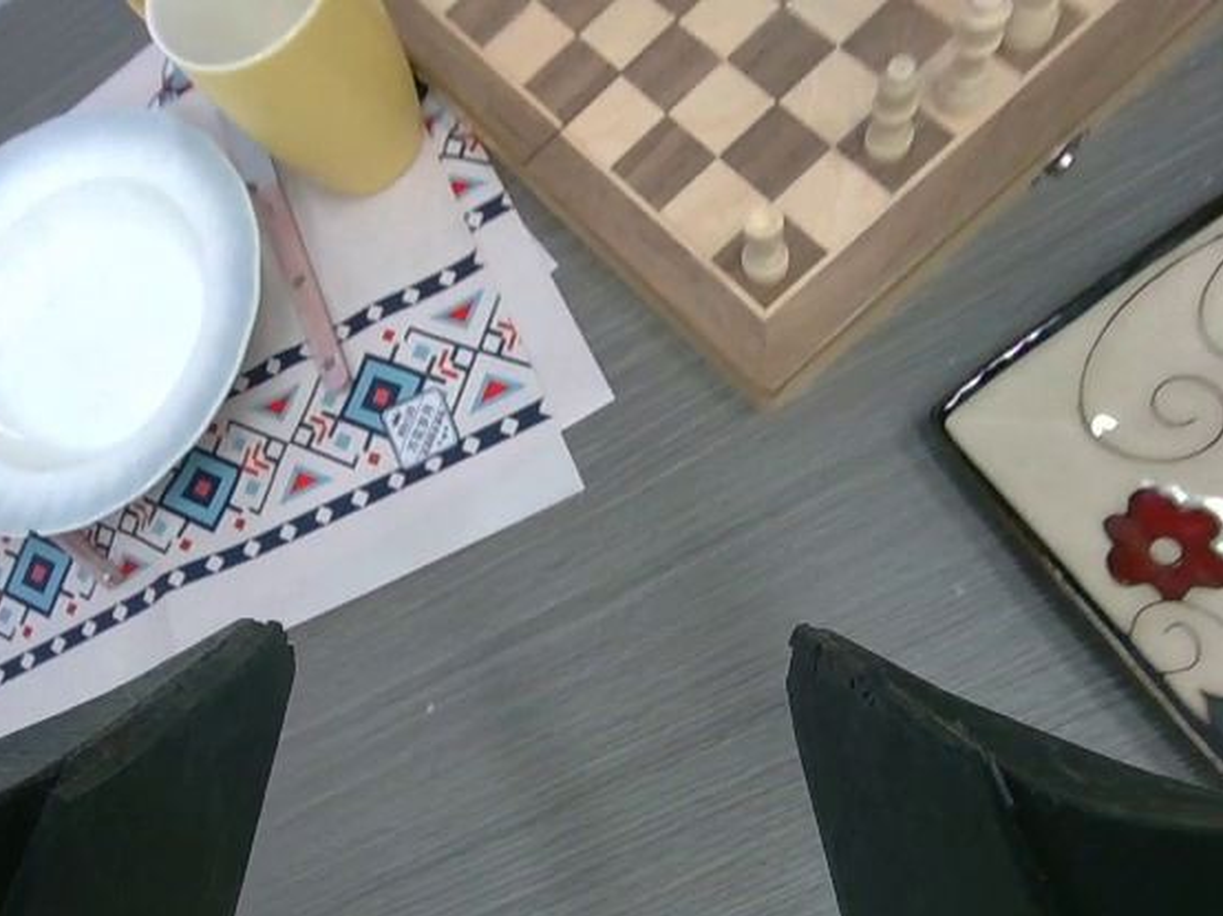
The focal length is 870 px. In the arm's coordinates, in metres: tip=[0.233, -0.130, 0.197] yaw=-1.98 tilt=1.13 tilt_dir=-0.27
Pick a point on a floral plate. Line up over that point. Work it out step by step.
Floral plate: at (1107, 431)
Where the gripper would land: (680, 692)
Offset right in the image ≈ 0.148 m
Offset up in the image ≈ 0.083 m
Image right, in the arm's axes = (cos(yaw), sin(yaw)) = (cos(-1.98), sin(-1.98)) = (-0.398, -0.917)
Image up, in the arm's axes = (-sin(yaw), cos(yaw)) = (0.917, -0.398)
Move = offset right · image right + offset up · image up = 0.148 · (-0.398, -0.917) + 0.083 · (0.917, -0.398) = (0.017, -0.169) m
New position = tip + move = (0.233, -0.130) + (0.017, -0.169) = (0.250, -0.299) m
Distance to move = √(0.017² + (-0.169)²) = 0.170 m
Lined up to begin with (within 0.02 m)? 0.170 ≥ 0.02, so no
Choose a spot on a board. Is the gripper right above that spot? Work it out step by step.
Board: at (654, 120)
Where the gripper would land: (680, 692)
Offset right in the image ≈ 0.002 m
Offset up in the image ≈ 0.222 m
Image right, in the arm's axes = (cos(yaw), sin(yaw)) = (cos(-1.98), sin(-1.98)) = (-0.398, -0.917)
Image up, in the arm's axes = (-sin(yaw), cos(yaw)) = (0.917, -0.398)
Move = offset right · image right + offset up · image up = 0.002 · (-0.398, -0.917) + 0.222 · (0.917, -0.398) = (0.203, -0.090) m
New position = tip + move = (0.233, -0.130) + (0.203, -0.090) = (0.436, -0.220) m
Distance to move = √(0.203² + (-0.090)²) = 0.222 m
Lined up (within 0.02 m)? 0.222 ≥ 0.02, so no
